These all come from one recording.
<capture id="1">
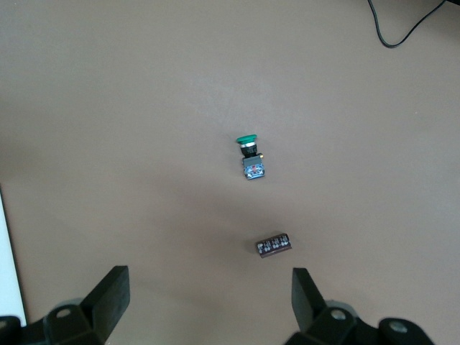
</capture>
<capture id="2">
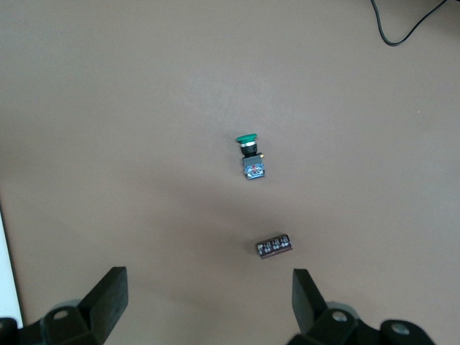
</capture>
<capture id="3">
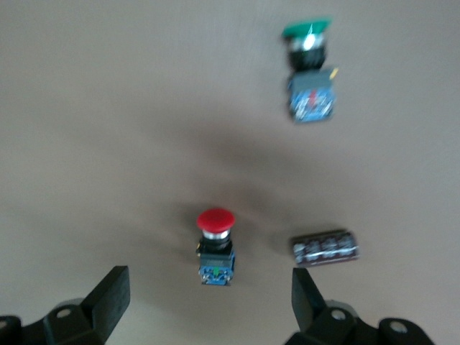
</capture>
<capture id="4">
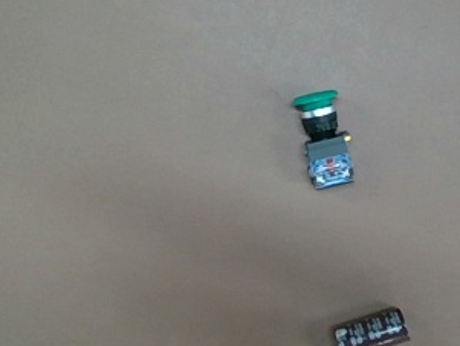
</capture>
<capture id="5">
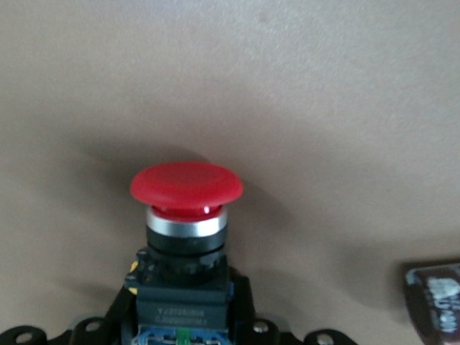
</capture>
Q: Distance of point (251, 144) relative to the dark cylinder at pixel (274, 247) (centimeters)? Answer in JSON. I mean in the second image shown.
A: {"result_cm": 19.4}
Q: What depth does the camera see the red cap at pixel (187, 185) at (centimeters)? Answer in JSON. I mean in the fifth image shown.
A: {"result_cm": 12.2}
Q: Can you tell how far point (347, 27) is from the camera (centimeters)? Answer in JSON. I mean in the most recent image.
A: {"result_cm": 13.3}
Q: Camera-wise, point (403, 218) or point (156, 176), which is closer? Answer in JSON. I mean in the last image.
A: {"result": "point (156, 176)"}
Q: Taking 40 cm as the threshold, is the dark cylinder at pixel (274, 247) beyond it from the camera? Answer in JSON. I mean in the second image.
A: {"result": true}
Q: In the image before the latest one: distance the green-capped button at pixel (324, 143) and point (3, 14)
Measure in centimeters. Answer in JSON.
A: {"result_cm": 29.8}
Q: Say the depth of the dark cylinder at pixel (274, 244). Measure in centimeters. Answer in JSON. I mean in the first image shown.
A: {"result_cm": 52.3}
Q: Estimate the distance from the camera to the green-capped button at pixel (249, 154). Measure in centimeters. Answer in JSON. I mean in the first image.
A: {"result_cm": 50.6}
